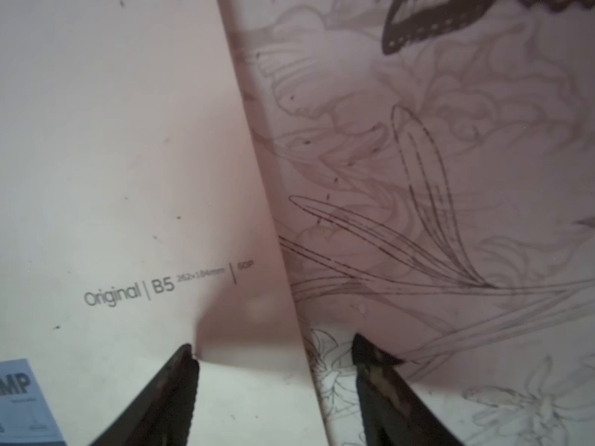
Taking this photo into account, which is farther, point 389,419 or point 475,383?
point 475,383

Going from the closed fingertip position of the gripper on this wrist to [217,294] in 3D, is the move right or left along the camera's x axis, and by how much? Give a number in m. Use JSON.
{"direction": "left", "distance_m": 0.024}

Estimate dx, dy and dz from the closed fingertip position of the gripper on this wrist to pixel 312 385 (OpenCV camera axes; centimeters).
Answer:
(1.4, 1.4, 1.0)

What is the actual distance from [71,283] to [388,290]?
12.6 centimetres

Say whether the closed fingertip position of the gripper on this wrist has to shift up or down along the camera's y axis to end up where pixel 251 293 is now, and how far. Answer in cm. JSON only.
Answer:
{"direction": "up", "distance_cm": 2.3}

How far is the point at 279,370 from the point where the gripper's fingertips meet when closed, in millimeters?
14

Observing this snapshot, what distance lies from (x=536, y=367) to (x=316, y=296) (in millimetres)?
78

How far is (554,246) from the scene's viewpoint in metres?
0.086

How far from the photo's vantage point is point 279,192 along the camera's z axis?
8.9 cm

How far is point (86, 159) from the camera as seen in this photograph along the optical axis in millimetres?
87

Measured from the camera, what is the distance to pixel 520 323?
0.093m

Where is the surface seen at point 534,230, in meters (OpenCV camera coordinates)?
(0.074, 0.002, 0.086)

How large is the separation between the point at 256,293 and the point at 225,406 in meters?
0.055

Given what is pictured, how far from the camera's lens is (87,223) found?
0.091 meters

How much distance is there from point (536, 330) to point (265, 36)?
12.8cm

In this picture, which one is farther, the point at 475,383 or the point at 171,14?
the point at 475,383

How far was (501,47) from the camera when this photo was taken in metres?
0.075

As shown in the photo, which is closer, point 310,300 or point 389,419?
point 389,419

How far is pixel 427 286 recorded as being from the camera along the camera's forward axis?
93 mm

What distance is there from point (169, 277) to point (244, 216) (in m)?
0.039

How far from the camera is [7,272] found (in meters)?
0.098

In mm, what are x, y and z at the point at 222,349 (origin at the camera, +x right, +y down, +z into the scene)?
(-33, 50, 105)

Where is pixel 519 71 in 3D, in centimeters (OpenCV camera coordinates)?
(6.2, -4.0, 7.6)

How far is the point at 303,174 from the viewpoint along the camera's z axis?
8.8 centimetres
